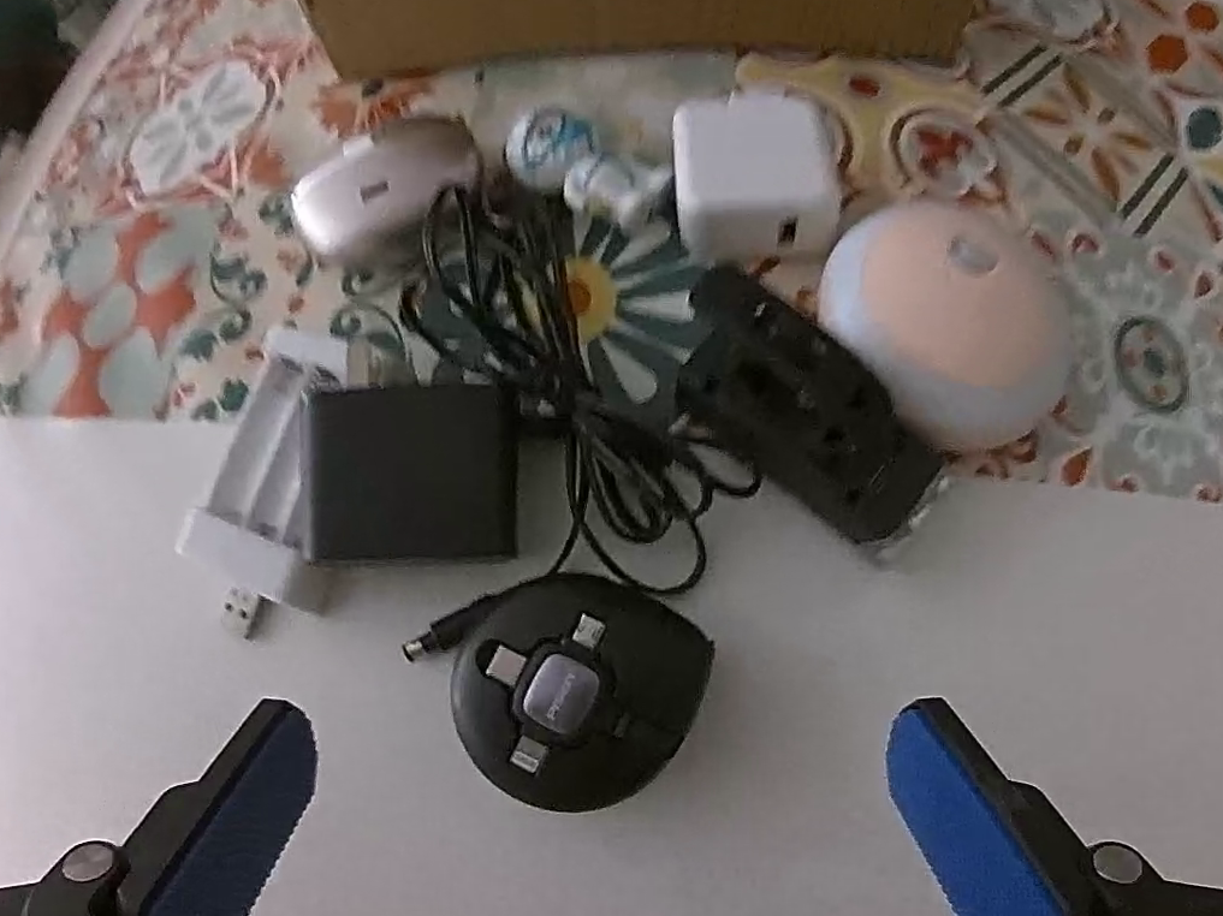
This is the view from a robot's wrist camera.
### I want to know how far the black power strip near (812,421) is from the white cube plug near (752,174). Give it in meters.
0.071

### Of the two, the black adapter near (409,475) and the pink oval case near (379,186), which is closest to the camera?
black adapter

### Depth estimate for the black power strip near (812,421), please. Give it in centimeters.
16.3

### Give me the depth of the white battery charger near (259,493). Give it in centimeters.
19.8

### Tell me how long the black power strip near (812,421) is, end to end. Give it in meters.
0.067

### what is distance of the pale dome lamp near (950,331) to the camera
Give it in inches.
6.3

